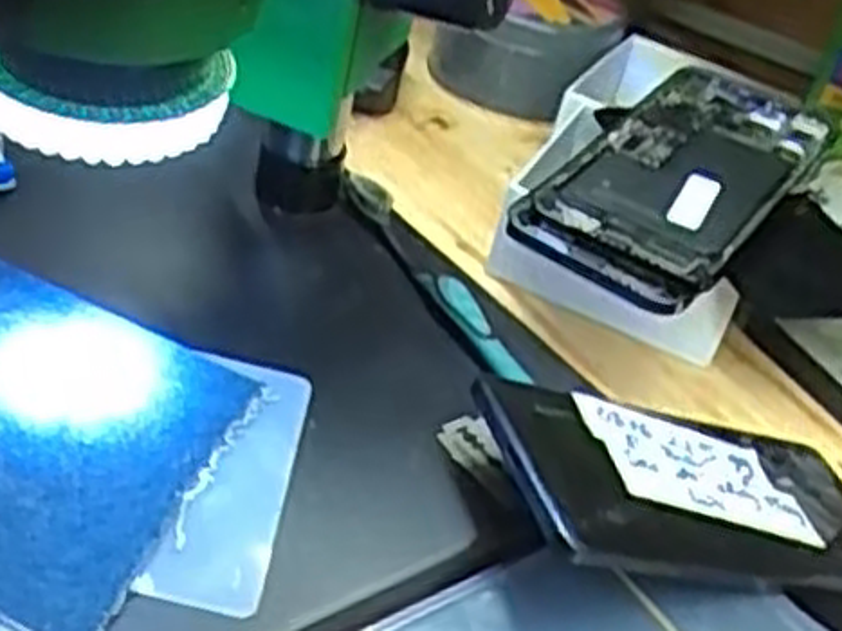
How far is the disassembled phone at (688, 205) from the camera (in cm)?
52.8
